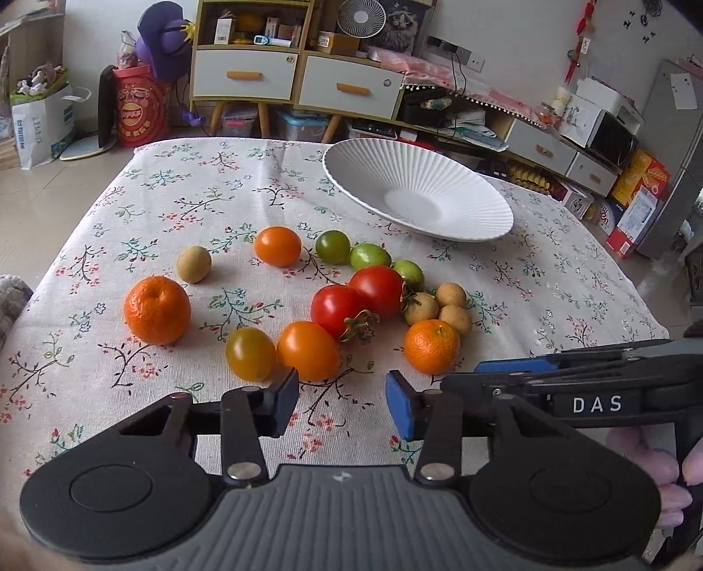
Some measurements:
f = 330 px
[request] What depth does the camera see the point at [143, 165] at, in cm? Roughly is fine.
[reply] 32 cm
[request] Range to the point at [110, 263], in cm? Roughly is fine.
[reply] 22 cm
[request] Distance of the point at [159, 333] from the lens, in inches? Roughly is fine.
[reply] 7 in
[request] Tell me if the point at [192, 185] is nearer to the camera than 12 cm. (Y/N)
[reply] N
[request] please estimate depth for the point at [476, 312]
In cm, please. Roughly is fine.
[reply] 26 cm
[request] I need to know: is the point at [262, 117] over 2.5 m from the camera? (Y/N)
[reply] N
